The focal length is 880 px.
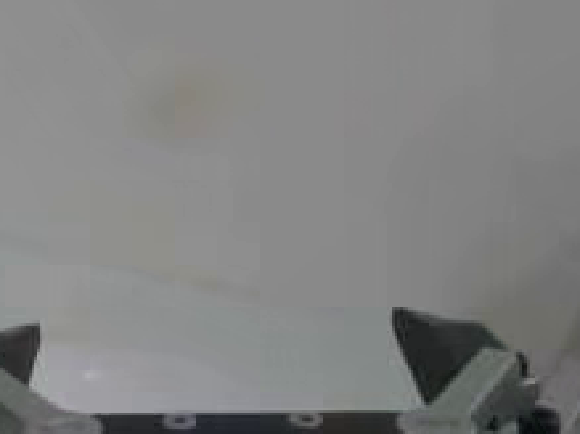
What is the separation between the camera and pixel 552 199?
2.444ft

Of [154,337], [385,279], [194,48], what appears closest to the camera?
[154,337]

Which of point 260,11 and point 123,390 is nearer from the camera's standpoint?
point 123,390

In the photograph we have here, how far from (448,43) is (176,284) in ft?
0.94

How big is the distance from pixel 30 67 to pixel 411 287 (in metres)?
0.36

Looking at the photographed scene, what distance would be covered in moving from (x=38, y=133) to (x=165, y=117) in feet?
0.33

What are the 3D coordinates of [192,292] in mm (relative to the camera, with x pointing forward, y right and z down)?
(687, -79, 58)

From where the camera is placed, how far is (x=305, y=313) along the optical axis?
2.342 ft

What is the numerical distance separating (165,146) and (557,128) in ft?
1.04

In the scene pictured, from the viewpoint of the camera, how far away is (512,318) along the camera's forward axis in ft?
2.51

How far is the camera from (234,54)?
0.68m

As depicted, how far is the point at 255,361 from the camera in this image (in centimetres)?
58.8

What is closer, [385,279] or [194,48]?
[194,48]

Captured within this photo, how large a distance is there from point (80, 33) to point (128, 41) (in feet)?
0.12

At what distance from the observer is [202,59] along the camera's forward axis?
0.67 metres

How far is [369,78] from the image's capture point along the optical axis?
69.6 centimetres

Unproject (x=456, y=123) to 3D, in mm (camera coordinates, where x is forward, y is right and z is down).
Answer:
(716, 131, -77)

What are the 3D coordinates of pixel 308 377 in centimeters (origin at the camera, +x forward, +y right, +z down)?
(58.9, 1.0, 10.3)

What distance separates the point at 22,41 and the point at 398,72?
0.972 feet

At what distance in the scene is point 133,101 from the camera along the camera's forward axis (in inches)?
26.46

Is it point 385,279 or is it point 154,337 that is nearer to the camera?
point 154,337

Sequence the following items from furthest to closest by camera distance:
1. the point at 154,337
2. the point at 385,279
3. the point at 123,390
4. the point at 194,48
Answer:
1. the point at 385,279
2. the point at 194,48
3. the point at 154,337
4. the point at 123,390

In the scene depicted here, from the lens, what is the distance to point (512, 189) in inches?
29.04
